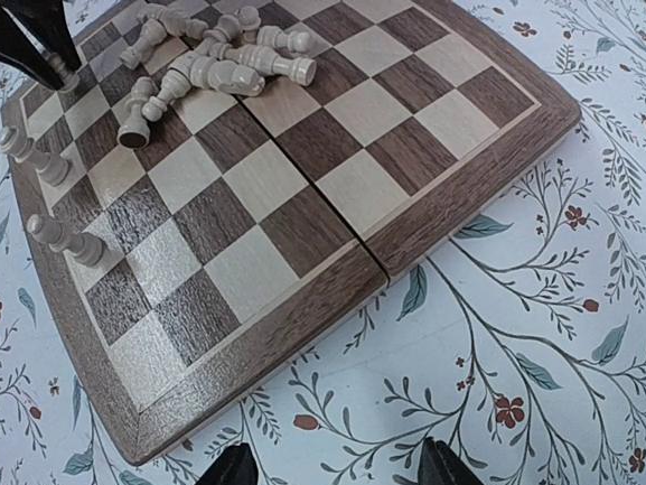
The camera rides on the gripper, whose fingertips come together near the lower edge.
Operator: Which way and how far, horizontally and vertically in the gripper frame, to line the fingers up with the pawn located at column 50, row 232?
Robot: 0.118 m left / 0.044 m up
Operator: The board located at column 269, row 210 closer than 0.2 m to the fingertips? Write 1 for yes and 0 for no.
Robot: 1
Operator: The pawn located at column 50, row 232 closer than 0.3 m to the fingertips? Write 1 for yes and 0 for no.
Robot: 1
